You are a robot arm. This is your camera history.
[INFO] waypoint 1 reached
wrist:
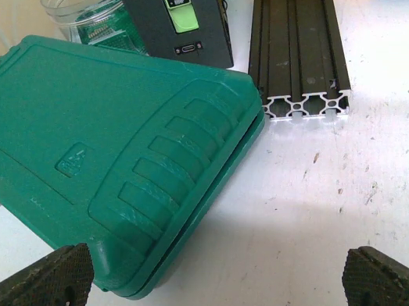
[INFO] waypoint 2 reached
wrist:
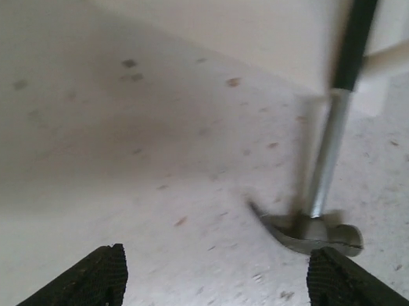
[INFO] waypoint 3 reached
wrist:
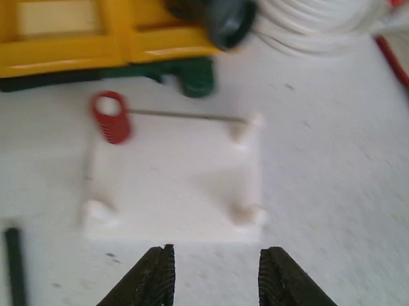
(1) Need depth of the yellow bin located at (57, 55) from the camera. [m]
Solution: 0.287 m.
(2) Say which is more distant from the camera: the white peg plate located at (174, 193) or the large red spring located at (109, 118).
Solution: The white peg plate.
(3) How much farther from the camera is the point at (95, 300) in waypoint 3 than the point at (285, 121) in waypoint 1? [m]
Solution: 0.075 m.
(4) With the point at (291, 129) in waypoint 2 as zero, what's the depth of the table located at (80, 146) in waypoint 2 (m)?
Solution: -0.024 m.
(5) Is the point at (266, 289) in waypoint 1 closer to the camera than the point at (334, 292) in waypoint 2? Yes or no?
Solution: No.
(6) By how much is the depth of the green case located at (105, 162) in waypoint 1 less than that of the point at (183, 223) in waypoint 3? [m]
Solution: 0.148 m.
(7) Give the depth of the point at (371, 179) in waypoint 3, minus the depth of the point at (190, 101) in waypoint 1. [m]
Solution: 0.178 m.
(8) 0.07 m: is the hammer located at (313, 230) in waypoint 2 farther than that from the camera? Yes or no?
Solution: Yes.
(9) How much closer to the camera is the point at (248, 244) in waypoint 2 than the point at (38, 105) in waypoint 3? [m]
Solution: 0.147 m.
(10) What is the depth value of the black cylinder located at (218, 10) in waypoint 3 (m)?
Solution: 0.262 m.
